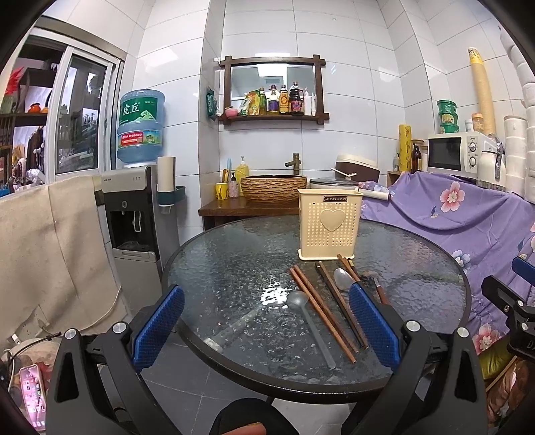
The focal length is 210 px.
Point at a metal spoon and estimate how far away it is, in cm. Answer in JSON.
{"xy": [296, 299], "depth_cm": 31.9}
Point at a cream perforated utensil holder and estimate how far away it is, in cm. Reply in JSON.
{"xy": [329, 215], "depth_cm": 42.5}
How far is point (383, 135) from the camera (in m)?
1.29
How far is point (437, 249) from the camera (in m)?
0.46
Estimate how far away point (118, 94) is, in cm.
79.6
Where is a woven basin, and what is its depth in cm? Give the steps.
Pixel: (259, 187)
Edges: (242, 189), (304, 188)
Size in pixels = sqrt((304 - 242)^2 + (189 - 188)^2) = 62 px
True size ≈ 33.8 cm
Depth = focal length * true size / size in pixels = 210 * 33.8 / 62 = 114.5 cm
